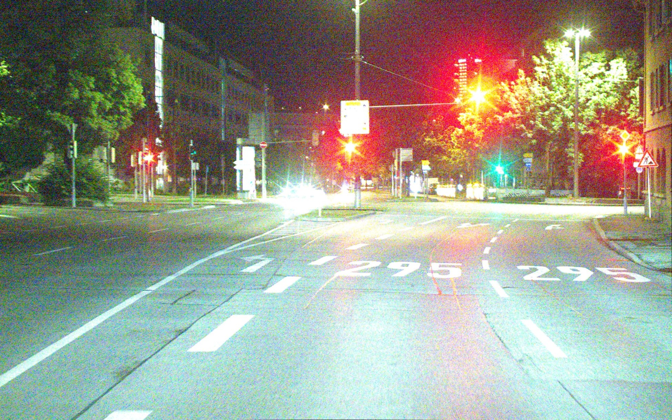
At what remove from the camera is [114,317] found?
1343cm

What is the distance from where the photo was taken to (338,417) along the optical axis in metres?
8.02

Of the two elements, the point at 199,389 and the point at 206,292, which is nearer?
the point at 199,389

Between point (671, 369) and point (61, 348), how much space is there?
543cm

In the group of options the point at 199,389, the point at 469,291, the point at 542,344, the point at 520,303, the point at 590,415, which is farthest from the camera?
the point at 469,291

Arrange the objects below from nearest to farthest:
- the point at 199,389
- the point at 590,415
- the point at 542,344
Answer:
the point at 590,415, the point at 199,389, the point at 542,344

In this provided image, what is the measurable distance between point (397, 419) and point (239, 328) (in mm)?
5011

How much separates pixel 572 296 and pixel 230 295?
489 centimetres

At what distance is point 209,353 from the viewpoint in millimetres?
10864

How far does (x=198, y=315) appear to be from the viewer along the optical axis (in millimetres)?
13785

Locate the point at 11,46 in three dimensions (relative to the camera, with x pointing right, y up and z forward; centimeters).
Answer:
(-1731, 850, 6446)

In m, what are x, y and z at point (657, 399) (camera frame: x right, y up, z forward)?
(2.43, -1.44, 8.98)

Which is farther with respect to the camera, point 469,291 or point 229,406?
point 469,291

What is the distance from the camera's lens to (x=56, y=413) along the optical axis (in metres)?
7.95

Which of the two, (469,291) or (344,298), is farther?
(469,291)

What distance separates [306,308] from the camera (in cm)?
1494

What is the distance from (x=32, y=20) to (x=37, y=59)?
3079 millimetres

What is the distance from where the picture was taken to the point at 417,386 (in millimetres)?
9294

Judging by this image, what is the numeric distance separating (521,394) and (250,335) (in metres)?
3.90

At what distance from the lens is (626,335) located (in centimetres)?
1274

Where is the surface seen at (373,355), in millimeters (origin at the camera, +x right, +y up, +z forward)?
(365, -1344, 10838)

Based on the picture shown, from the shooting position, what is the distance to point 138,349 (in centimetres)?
1104

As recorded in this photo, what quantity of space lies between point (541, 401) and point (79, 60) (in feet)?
193
